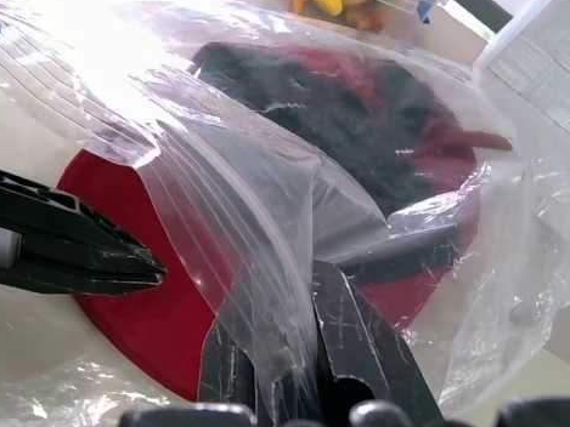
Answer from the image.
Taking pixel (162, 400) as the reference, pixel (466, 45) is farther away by 0.26m.
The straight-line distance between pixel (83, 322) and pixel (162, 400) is 0.05m.
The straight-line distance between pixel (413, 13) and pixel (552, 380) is 0.29m.
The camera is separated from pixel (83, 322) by 0.20m.
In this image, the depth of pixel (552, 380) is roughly 0.28m.
